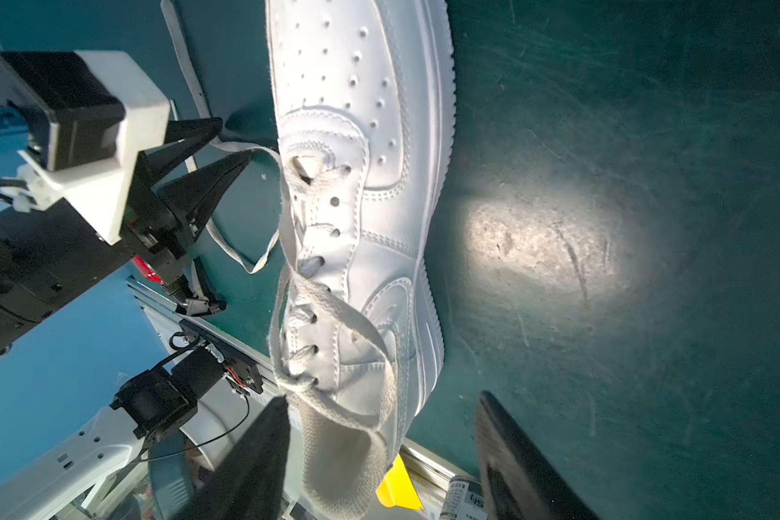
the depth move for the tin can at x=463, y=514 to reach the shoe at x=359, y=38, relative to the camera, is closer
Sliding the tin can at x=463, y=514 over to the shoe at x=359, y=38 would move it in the image in this vertical direction: up.
Relative to the tin can at x=463, y=514, the gripper is on the left.
